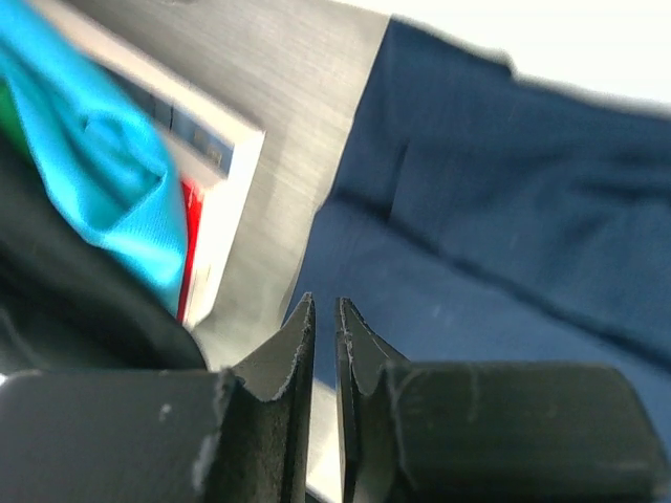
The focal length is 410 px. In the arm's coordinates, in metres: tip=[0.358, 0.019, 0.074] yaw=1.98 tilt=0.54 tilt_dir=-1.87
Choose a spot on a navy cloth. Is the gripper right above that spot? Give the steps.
Navy cloth: at (493, 225)
Going straight down, the gripper lands at: (376, 238)
Error right in the picture ≈ 0.049 m
Error up in the picture ≈ 0.020 m
Picture right, in the arm's axes = (cos(yaw), sin(yaw)) = (cos(1.98), sin(1.98)) = (-0.398, 0.917)
Picture up, in the arm's axes = (-sin(yaw), cos(yaw)) = (-0.917, -0.398)
Move = error right × picture right + error up × picture up = 0.049 × (-0.398, 0.917) + 0.020 × (-0.917, -0.398) = (-0.038, 0.037) m
New position = tip + move = (0.358, 0.019) + (-0.038, 0.037) = (0.320, 0.056) m
Length of the move = √((-0.038)² + 0.037²) = 0.053 m
Lined up (within 0.02 m)? 0.053 ≥ 0.02, so no
